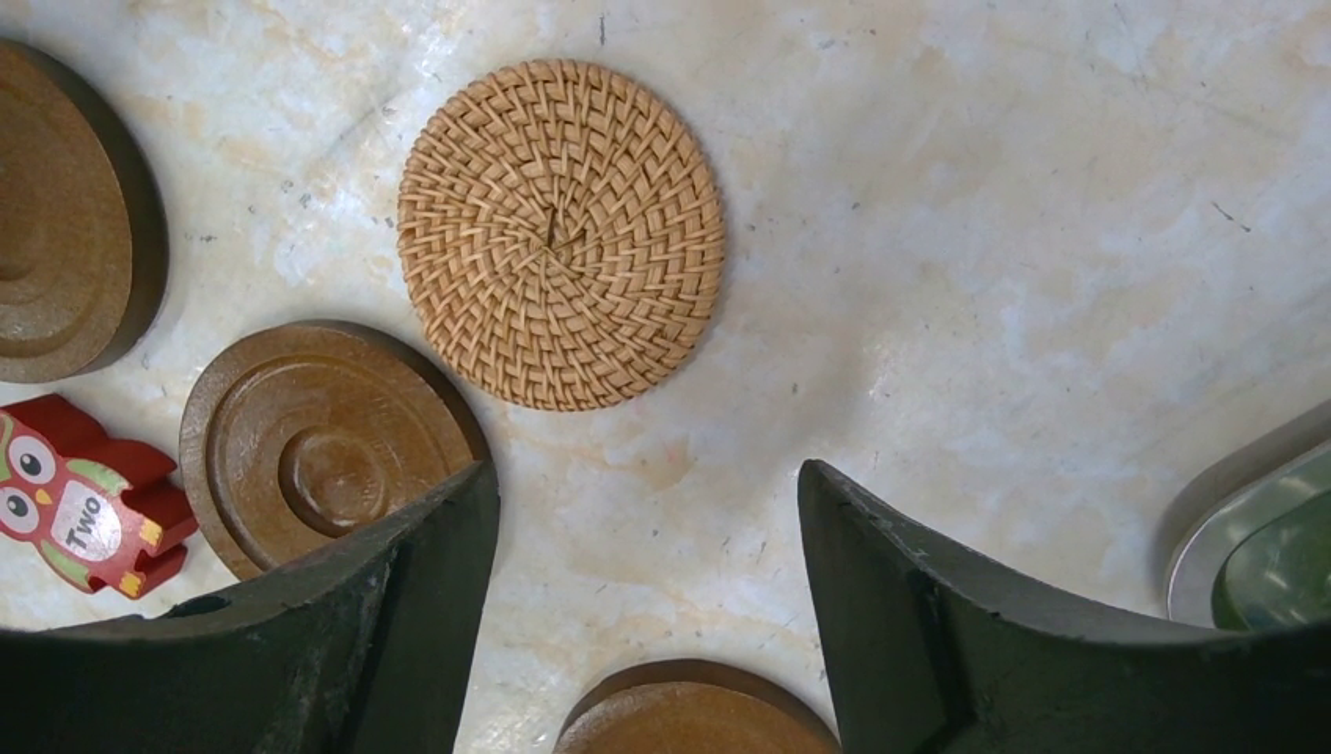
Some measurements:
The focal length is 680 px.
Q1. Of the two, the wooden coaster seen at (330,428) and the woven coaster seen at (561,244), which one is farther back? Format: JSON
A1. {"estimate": "wooden coaster"}

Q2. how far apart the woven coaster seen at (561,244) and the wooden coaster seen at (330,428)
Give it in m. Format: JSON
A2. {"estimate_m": 0.101}

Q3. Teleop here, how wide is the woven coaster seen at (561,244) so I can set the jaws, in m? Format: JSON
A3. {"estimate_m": 0.096}

